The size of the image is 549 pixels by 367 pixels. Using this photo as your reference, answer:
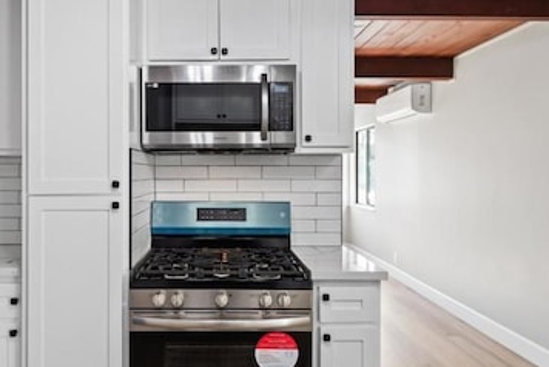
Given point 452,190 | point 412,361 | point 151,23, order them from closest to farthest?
1. point 151,23
2. point 412,361
3. point 452,190

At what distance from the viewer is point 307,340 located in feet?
7.43

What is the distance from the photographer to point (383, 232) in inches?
289

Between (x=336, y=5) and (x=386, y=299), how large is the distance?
381cm

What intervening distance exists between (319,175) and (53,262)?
148 cm

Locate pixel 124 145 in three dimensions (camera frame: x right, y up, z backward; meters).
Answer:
(-0.64, 0.16, -2.22)

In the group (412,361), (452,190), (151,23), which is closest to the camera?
(151,23)

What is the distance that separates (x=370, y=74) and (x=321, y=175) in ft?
7.66

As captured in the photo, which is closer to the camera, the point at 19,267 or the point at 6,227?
the point at 19,267

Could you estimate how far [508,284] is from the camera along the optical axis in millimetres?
4425

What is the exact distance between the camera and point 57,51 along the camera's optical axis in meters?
2.18

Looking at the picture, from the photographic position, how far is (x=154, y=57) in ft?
8.60

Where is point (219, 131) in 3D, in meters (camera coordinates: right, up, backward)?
(-0.27, 0.25, -2.57)

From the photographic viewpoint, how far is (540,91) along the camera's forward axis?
3.99 meters

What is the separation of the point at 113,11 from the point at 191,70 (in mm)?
483

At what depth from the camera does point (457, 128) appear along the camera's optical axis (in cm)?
529

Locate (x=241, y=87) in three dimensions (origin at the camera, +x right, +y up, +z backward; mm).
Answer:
(-165, 466, -2577)

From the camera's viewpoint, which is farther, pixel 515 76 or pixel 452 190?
pixel 452 190

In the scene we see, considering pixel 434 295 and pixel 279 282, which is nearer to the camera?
pixel 279 282

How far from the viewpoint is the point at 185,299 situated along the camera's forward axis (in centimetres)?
221

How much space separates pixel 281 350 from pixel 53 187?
117 cm

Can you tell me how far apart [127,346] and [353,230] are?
21.8 ft

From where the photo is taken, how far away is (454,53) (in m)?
5.13
